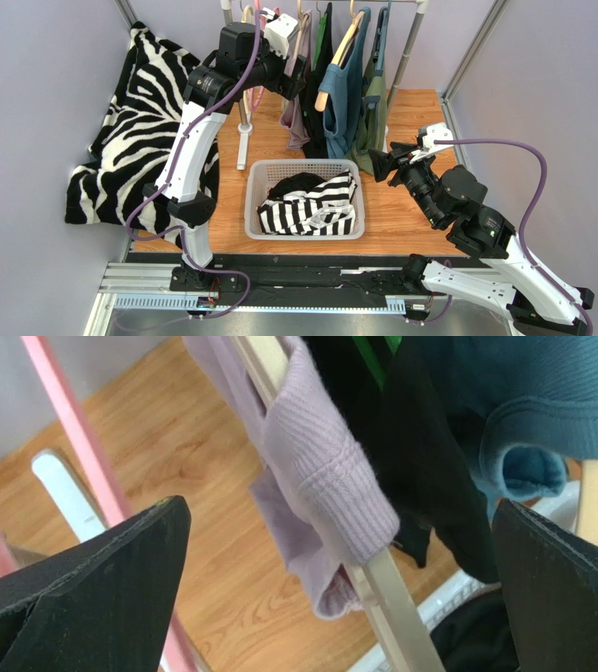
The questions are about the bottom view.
The lateral shift required before the jaws line up with the black garment at <429, 451> is 32 millimetres right.
To be level with the black garment at <429, 451>, the gripper must still advance 46 millimetres.
